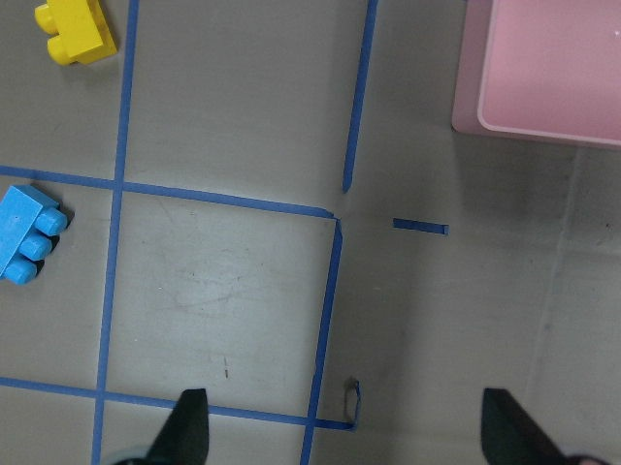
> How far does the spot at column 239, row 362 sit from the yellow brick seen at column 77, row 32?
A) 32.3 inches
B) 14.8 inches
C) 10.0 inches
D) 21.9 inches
B
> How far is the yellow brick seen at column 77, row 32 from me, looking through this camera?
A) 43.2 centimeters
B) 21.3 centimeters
A
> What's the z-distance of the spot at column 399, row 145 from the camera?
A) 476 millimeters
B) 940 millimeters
A
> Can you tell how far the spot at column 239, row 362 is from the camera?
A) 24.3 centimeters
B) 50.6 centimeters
B
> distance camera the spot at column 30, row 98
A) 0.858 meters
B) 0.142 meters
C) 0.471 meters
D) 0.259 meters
C
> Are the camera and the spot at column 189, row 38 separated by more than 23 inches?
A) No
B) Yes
A
